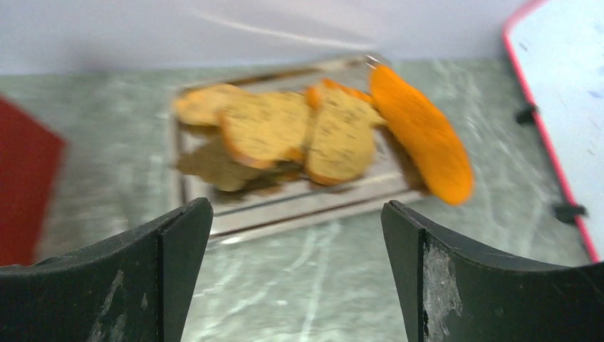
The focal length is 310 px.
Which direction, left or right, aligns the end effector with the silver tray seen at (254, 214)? Left.
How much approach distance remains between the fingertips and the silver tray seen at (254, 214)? 4.9 inches.
